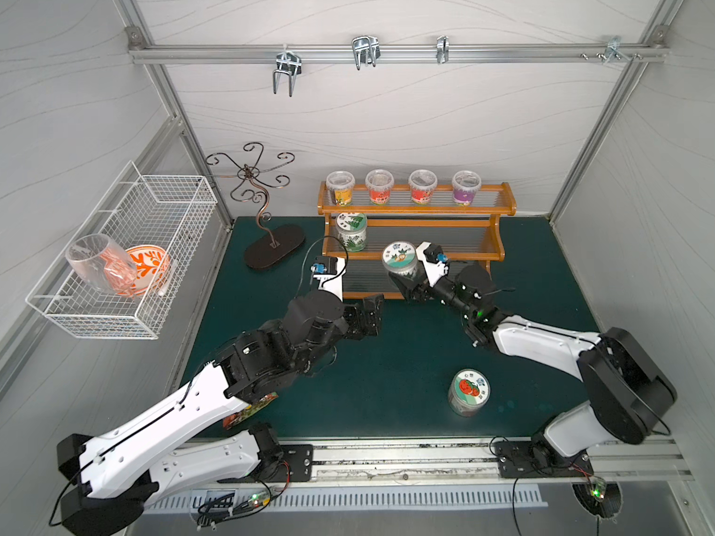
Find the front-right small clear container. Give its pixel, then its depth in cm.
(466, 183), 84.2 cm
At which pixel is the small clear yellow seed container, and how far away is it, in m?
(340, 183), 0.828 m
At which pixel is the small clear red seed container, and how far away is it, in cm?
(379, 183), 83.7 cm
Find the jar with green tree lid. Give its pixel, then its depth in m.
(352, 226), 0.895 m
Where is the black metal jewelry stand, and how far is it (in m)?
(283, 239), 1.156 m
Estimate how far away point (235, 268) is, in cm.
111.5
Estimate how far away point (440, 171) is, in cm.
85.2
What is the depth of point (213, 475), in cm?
56.6
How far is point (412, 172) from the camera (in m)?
0.843
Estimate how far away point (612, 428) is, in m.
0.472
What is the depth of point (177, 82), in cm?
90.2
